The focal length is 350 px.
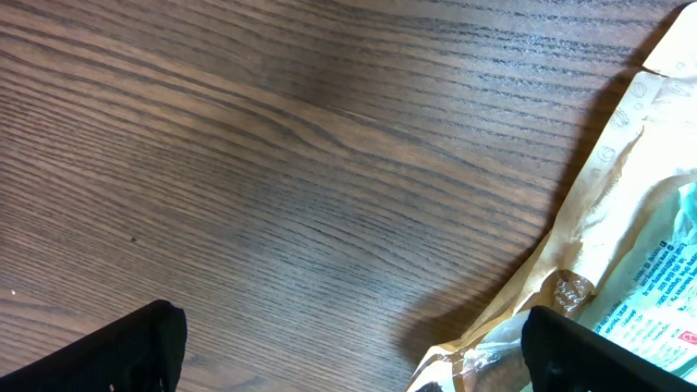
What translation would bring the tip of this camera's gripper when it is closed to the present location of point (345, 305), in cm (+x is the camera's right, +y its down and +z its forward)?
(-0.1, 2.3, 8.9)

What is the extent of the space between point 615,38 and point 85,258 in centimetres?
27.1

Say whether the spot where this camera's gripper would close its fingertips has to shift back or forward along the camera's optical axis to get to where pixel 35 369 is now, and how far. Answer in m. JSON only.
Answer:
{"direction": "back", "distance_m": 0.036}

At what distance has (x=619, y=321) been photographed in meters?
0.126

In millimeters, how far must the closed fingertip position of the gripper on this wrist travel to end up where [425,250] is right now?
81

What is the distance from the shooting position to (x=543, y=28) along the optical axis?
13.0 centimetres

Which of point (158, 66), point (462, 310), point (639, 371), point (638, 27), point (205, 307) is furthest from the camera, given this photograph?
point (205, 307)

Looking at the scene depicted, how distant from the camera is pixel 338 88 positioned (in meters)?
0.147

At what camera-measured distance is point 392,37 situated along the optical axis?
0.138 metres

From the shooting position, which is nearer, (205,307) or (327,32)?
(327,32)

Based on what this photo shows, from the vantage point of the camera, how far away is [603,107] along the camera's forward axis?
0.447ft

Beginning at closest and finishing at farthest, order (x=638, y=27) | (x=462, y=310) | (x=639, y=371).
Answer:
(x=639, y=371) < (x=638, y=27) < (x=462, y=310)

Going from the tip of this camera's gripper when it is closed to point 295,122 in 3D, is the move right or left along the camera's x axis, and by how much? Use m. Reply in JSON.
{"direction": "left", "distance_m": 0.023}

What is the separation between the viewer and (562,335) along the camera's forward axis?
0.079m

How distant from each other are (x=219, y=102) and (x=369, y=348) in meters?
0.146

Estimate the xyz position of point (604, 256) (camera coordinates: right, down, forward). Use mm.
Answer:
(105, 24, 144)

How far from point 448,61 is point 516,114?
0.115ft

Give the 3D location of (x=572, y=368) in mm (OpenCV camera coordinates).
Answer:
(48, 37, 76)

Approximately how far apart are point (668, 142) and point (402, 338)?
144mm

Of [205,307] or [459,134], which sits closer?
[459,134]

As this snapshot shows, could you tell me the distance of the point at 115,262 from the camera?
0.638 feet

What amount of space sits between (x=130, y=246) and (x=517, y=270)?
199mm

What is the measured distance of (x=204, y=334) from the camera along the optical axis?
20.4 cm

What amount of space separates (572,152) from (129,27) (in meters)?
0.193

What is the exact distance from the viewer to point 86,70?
0.519ft

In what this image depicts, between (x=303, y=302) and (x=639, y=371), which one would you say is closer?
(x=639, y=371)

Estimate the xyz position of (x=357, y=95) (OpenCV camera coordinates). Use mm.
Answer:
(3, -42, 147)
